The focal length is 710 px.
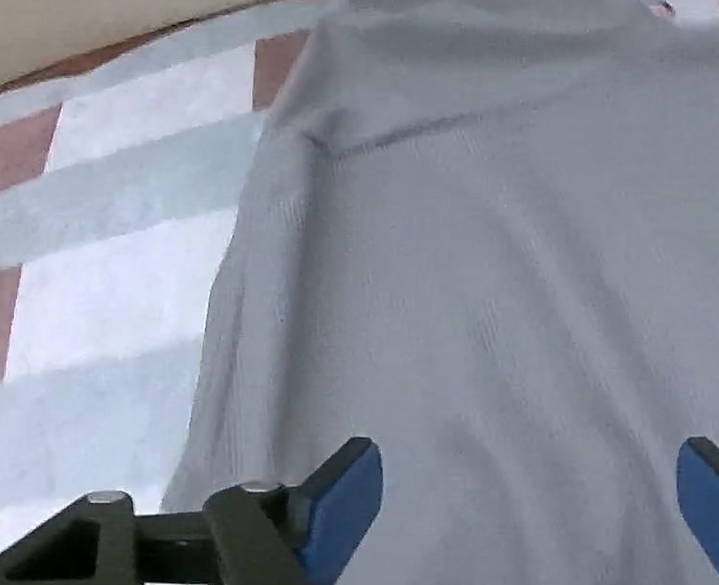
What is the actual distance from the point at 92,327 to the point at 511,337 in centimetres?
19.5

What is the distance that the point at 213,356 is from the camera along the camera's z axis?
29.8 centimetres

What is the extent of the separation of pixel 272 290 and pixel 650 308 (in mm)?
157

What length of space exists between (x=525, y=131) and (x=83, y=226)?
9.17 inches

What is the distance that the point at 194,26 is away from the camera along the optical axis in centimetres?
44.6

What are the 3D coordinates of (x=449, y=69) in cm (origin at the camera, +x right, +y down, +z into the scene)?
(4.4, -11.8, 36.3)

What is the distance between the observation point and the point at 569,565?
0.706 ft

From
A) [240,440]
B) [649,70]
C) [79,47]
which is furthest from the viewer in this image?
[79,47]

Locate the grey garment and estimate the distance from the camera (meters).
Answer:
(702,270), 0.263 meters

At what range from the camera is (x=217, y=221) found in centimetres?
34.0

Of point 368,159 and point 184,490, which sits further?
point 368,159

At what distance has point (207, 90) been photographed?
400mm

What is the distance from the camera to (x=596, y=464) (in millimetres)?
232

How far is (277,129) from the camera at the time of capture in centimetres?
36.1

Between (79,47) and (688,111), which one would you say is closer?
(688,111)

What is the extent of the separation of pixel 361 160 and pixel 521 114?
8.0 cm

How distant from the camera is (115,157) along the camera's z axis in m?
0.385

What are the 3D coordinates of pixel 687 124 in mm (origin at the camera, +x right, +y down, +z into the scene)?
(153, -82, 308)
